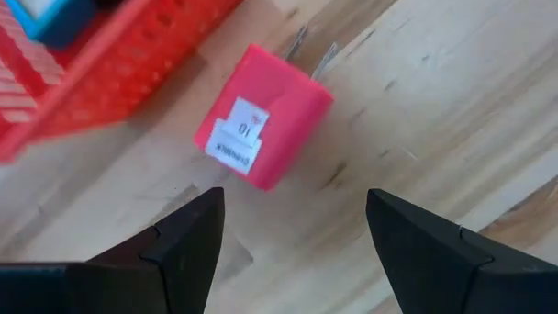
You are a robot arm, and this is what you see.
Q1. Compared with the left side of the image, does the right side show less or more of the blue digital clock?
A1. less

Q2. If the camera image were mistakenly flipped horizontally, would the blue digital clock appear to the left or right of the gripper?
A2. right

